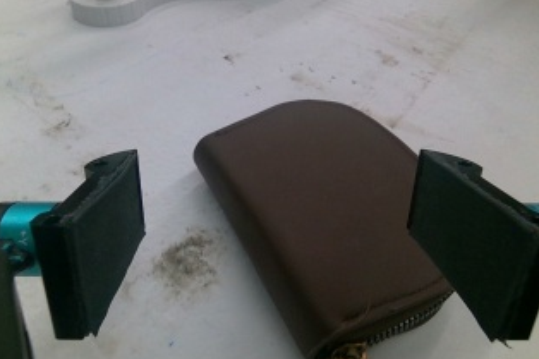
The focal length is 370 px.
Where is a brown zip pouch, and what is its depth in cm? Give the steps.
Position in the image: (308, 170)
Edges: (276, 107), (401, 330)
Size in pixels = √((401 − 276)² + (330 − 107)²) = 256 px
Physical size ≈ 11.0 cm
Depth = focal length × physical size ÷ size in pixels = 370 × 11.0 ÷ 256 = 15.9 cm
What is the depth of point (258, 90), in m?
0.24
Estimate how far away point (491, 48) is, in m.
0.29
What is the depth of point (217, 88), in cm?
24.0
